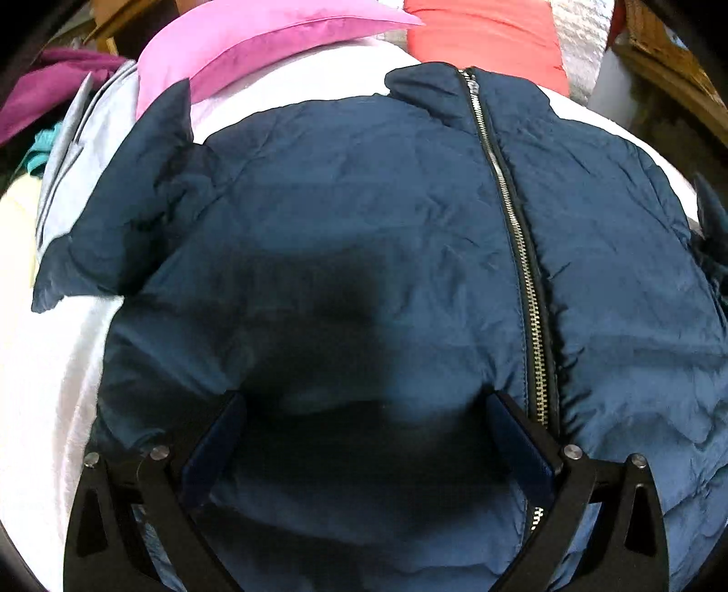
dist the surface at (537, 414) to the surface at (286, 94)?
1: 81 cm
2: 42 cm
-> 2
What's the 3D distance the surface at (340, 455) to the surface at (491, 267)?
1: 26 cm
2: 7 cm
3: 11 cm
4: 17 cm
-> 3
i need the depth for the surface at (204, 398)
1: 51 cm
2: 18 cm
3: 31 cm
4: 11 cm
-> 4
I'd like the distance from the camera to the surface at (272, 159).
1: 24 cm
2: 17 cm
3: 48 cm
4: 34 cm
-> 2
